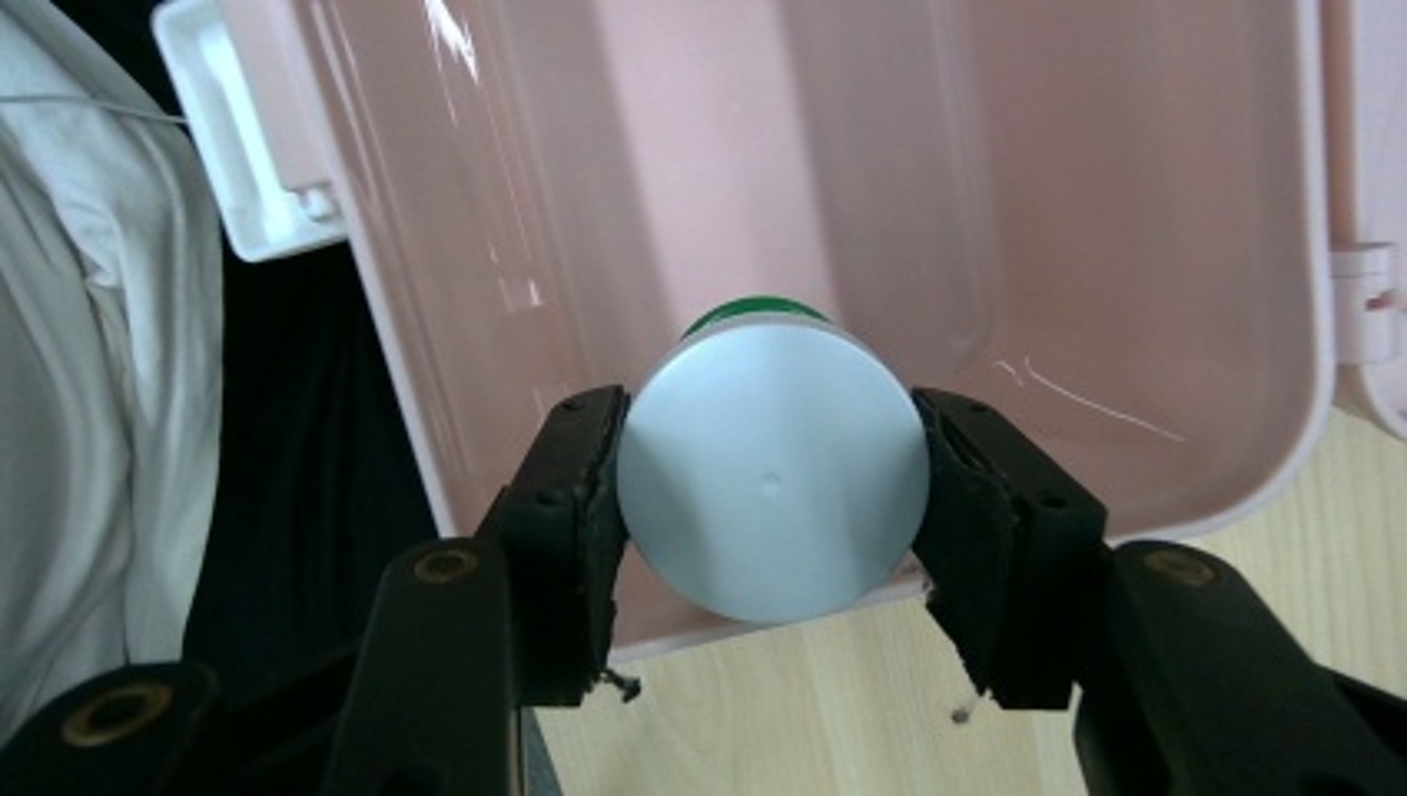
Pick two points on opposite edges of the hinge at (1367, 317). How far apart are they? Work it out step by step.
Physical size ≈ 1.9 cm
Edge pixels: (1364, 247), (1370, 359)
Apparent size = √((1370 - 1364)² + (359 - 247)²) = 112 px
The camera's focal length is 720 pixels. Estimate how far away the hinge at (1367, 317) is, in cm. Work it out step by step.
Distance from the camera = focal length × physical size / apparent size = 720 × 1.9 / 112 = 12.2 cm
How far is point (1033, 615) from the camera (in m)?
0.069
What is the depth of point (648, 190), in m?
0.238
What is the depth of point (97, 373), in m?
0.271
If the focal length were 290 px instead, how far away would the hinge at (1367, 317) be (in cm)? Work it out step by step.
Distance from the camera = focal length × physical size / apparent size = 290 × 1.9 / 112 = 4.9 cm
